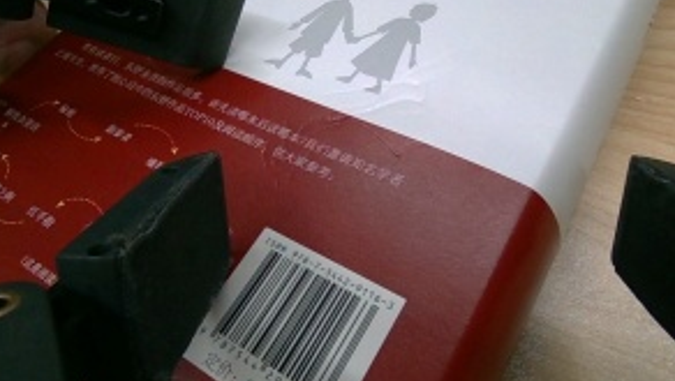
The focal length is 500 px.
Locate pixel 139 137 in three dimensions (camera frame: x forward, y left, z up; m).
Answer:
(0.129, 0.049, 0.013)

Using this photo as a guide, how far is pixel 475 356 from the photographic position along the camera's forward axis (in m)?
0.091

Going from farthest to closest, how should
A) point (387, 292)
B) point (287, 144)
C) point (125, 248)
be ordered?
point (287, 144) → point (387, 292) → point (125, 248)

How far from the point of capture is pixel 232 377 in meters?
0.097

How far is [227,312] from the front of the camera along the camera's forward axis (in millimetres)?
101

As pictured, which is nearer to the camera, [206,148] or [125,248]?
[125,248]

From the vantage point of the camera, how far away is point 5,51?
0.160 meters

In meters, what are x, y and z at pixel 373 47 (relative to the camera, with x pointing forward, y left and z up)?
(0.127, -0.009, 0.037)

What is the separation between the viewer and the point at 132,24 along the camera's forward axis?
0.119 metres

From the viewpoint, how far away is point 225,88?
0.428 ft

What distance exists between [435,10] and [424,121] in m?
0.037

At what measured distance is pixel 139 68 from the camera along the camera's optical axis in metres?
0.140

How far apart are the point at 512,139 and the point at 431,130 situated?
1.8cm

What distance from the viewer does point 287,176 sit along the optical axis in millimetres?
114

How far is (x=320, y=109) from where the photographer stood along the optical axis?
12.1cm

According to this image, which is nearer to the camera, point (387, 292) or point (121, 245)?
point (121, 245)

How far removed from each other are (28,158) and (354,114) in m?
0.084

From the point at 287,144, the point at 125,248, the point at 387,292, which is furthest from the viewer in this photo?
the point at 287,144

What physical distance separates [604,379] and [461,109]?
7.1 cm

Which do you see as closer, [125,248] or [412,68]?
[125,248]

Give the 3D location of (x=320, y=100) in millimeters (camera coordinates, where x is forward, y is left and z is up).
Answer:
(122, 4, 22)

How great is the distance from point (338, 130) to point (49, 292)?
2.65 inches

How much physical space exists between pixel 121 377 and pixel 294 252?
0.042m
